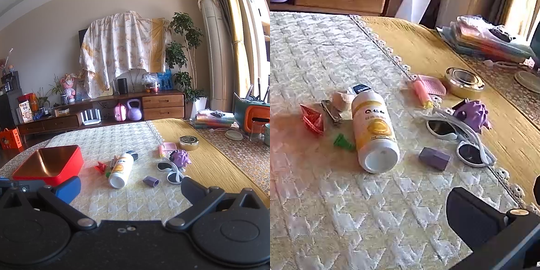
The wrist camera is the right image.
Input: I'd like the distance from the camera to the purple block seen at <434, 157>. In mm, please. A rough figure will do.
Output: About 418 millimetres.
Input: So how far away from us is the white bottle seen at <374, 132> in this picture? In mm, please. A rough figure will do.
Output: About 372 millimetres.
Input: depth of the pink comb seen at <430, 87>
In mm, please. A rough figure will do.
Output: About 583 millimetres.
Input: Can you tell if the spot at <324, 255> is closer to the camera than the round tin seen at <466, 82>?
Output: Yes.
